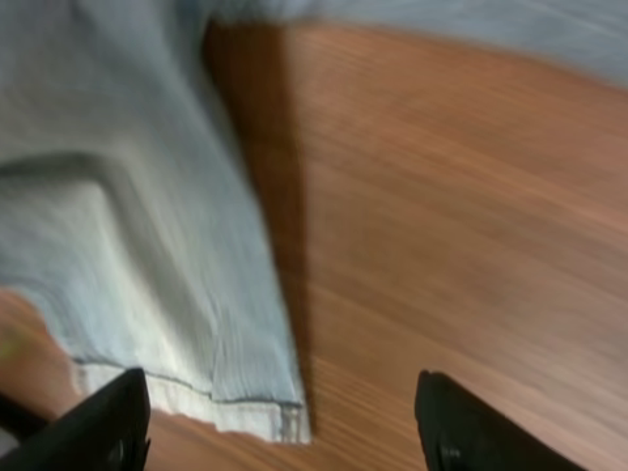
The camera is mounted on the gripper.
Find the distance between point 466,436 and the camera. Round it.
7 cm
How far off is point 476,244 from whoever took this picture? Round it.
20 cm
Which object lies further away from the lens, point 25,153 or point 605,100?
point 25,153
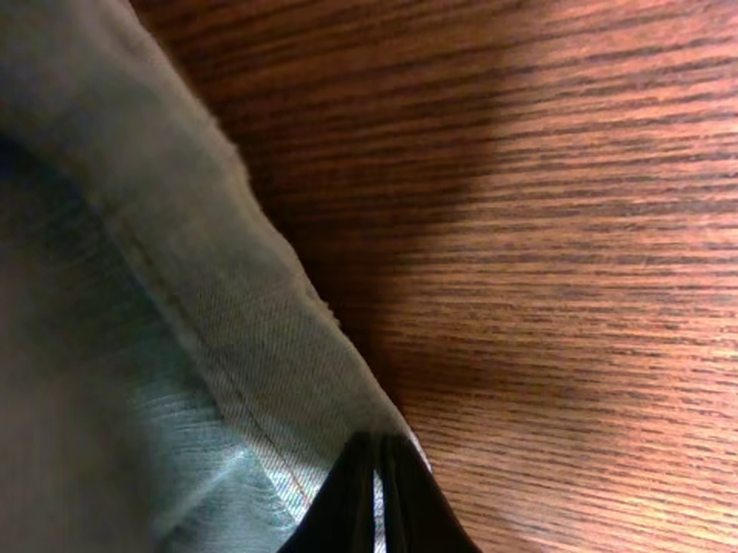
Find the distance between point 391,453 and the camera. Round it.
8 cm
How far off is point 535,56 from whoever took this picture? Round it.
6 cm
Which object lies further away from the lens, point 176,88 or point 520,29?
point 176,88
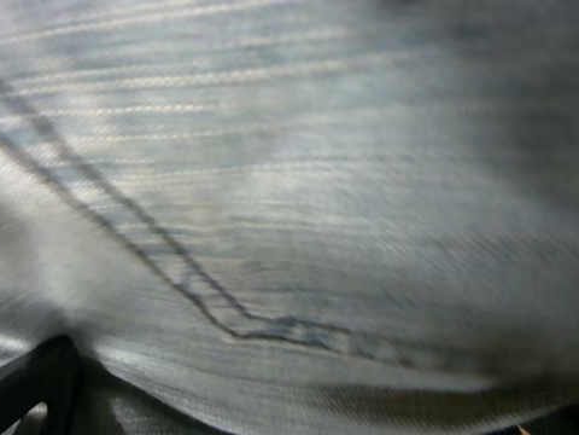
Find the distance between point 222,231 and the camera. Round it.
9 cm
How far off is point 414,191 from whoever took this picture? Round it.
8 cm
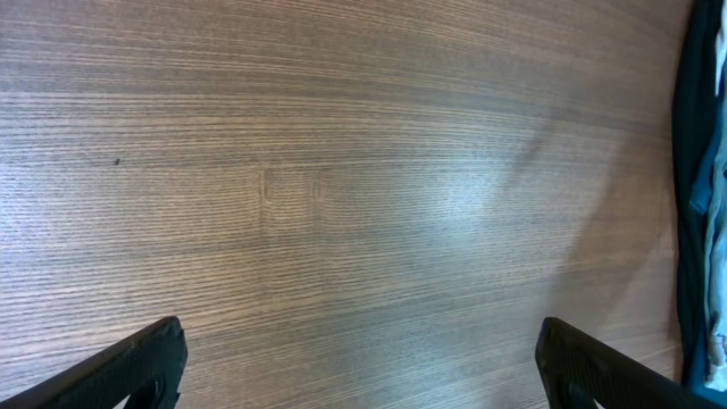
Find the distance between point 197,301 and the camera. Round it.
22 cm
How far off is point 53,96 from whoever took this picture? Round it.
19 cm
